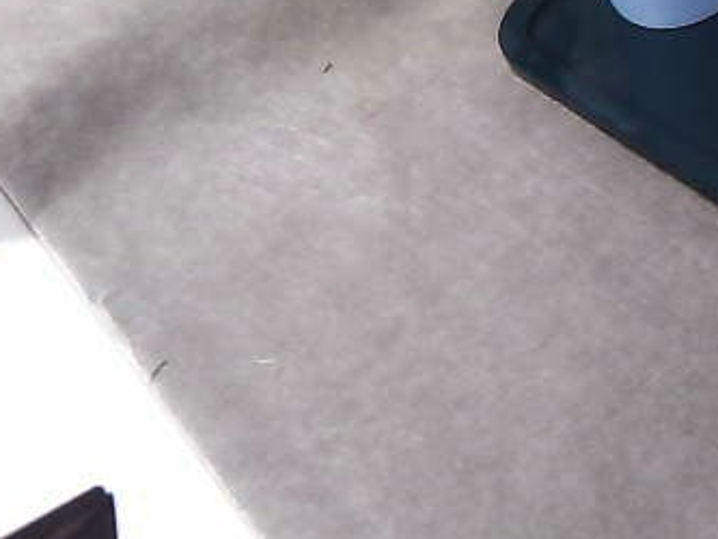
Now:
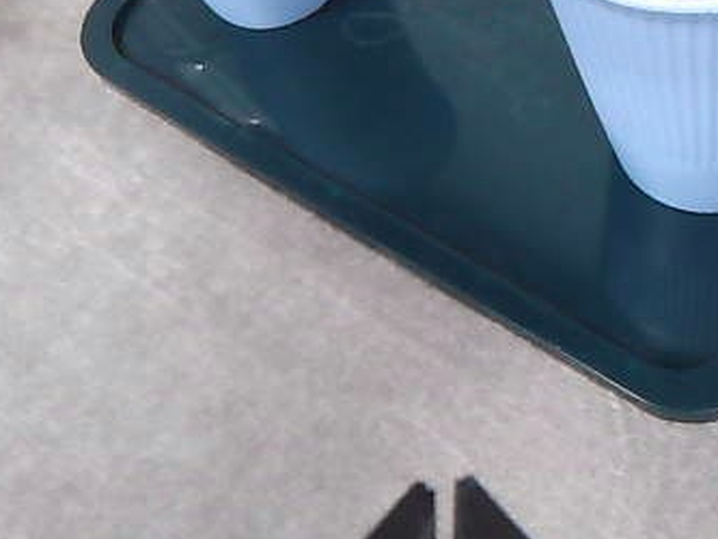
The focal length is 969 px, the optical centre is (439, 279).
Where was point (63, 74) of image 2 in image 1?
[478, 64]
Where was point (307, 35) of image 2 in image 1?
[704, 35]
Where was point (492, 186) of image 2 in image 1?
out of view
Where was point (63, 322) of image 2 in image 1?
[464, 267]
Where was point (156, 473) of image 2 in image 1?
[537, 401]
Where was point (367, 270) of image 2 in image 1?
out of view
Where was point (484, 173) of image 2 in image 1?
out of view
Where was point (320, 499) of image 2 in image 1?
[688, 442]
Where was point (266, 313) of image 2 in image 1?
[646, 276]
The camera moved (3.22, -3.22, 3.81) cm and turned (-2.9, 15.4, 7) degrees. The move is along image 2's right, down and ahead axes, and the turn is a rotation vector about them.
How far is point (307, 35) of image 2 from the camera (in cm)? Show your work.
Same point in image 1: (704, 35)
Lens distortion: small
Without the rotation = (704, 35) rotated by (2.9, -15.4, -7) degrees = (406, -24)
Parallax in x = 406 - 307 = 99 px
Pixels from centre = 406 - 439 = -33 px
Depth = (focal length · move right - pixels from centre · move ahead) / parallax = (969 · 3.22 - (-33) · 3.81) / 99 = (3120.18 - (-125.73)) / 99 = 3245.91 / 99 = 32.8 cm
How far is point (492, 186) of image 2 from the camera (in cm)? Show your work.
Same point in image 1: out of view, so can't triangulate
Depth by eye ≈ 29.7 cm
